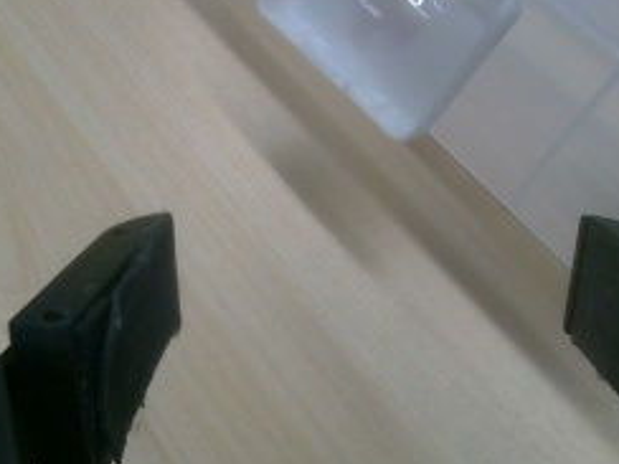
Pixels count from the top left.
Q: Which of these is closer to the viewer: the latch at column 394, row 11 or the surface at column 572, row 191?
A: the latch at column 394, row 11
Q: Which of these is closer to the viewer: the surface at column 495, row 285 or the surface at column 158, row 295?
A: the surface at column 158, row 295
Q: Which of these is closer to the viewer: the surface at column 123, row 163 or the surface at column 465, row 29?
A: the surface at column 465, row 29
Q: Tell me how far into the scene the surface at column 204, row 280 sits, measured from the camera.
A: around 7.5 inches
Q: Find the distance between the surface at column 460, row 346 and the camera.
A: around 7.3 inches
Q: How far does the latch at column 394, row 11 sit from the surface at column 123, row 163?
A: around 4.5 inches
